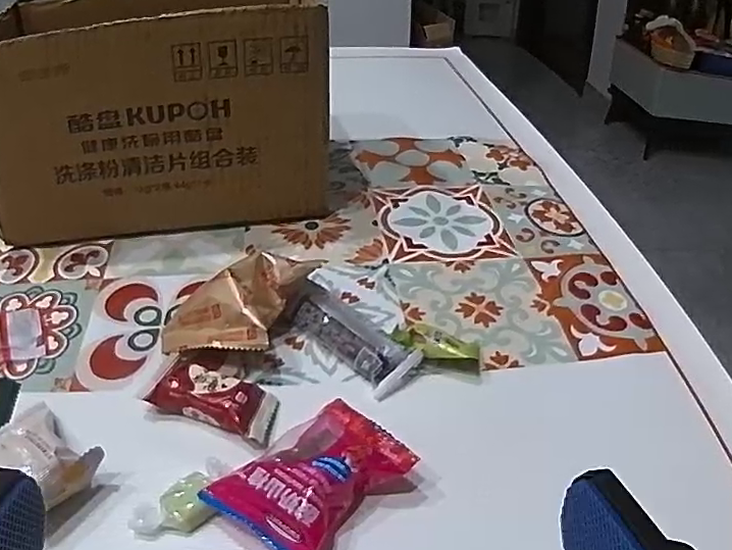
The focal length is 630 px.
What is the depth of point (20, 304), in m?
0.38
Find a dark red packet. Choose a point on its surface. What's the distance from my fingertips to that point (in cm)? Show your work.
Where the fingertips would meet: pixel (309, 459), depth ≈ 12.9 cm
Dark red packet: pixel (201, 387), depth ≈ 29.4 cm
Ahead = object depth - fingertip depth = 29.4 - 12.9 = 16.5 cm
Right of the fingertips ≈ -5.0 cm
Down from the fingertips ≈ 1.1 cm
Total distance = √(ahead² + right² + down²) = √(16.5² + (-5.0)² + 1.1²) = 17.3 cm
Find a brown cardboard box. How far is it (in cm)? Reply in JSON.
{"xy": [178, 101], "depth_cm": 37.3}
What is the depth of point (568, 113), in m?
2.55
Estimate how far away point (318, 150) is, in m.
0.41
